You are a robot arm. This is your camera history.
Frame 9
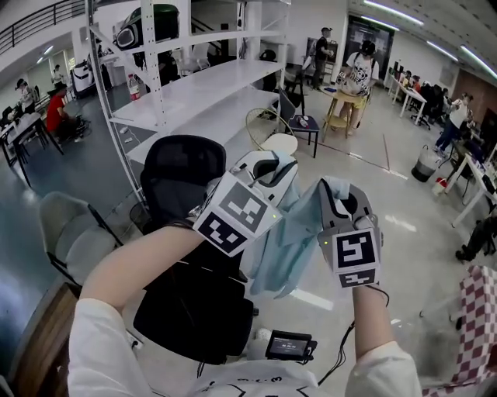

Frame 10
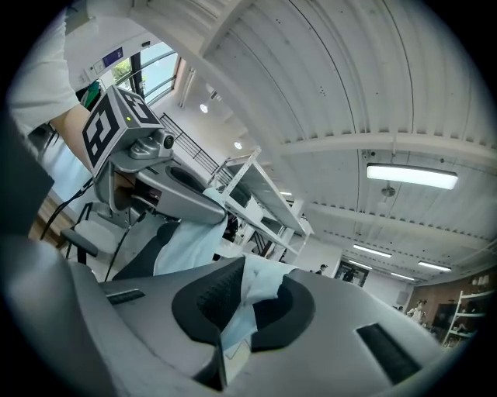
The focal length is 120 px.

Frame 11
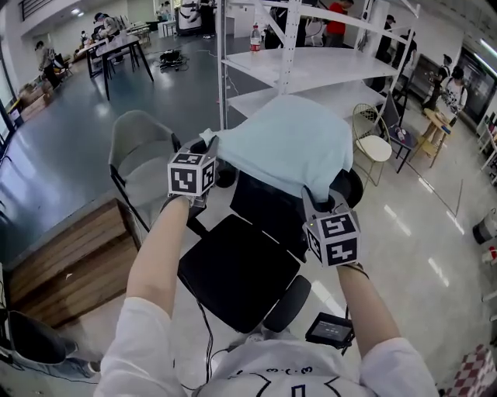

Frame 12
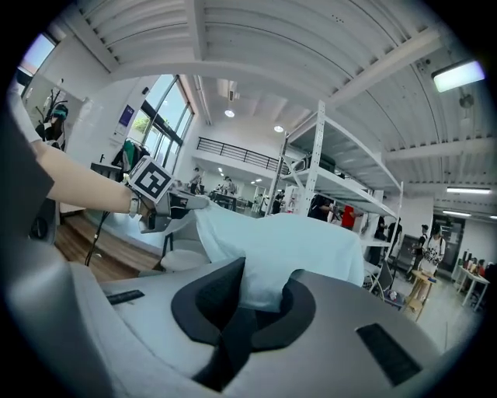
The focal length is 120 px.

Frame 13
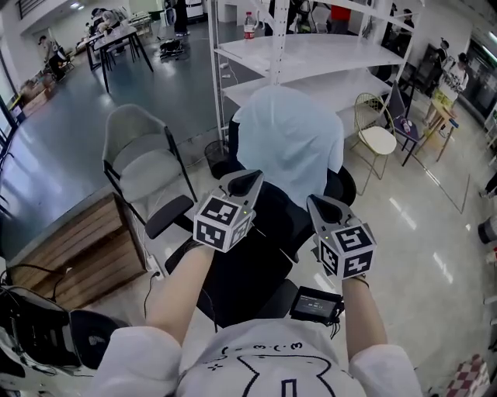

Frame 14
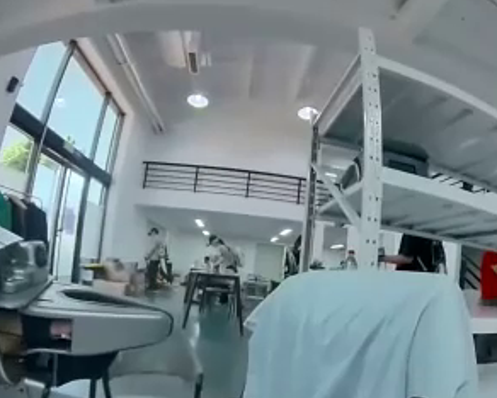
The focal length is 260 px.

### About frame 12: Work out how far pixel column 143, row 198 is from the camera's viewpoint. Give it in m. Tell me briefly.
Maybe 0.19 meters.

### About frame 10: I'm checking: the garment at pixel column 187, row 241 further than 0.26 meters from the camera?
No

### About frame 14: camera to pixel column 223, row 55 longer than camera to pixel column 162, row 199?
No

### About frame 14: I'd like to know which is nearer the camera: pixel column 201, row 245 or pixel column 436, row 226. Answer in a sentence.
Pixel column 436, row 226 sits closer.

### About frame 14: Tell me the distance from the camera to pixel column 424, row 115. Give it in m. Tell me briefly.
Estimated at 1.02 meters.

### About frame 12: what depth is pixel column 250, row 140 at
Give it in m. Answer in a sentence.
It's 6.68 meters away.

